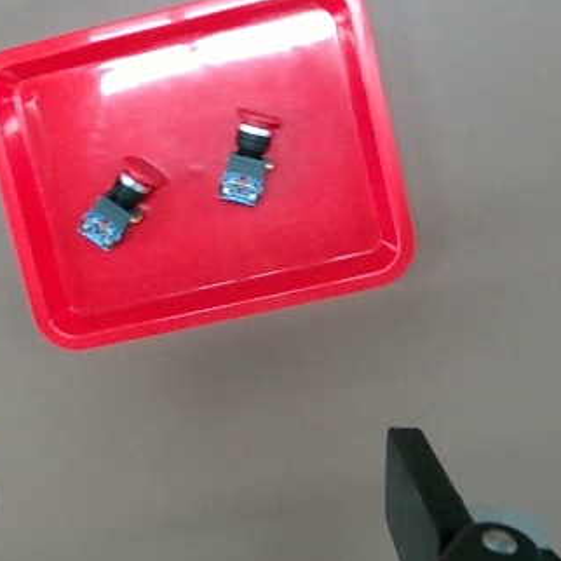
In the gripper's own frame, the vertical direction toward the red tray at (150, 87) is up.
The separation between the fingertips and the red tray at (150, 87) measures 18 inches.
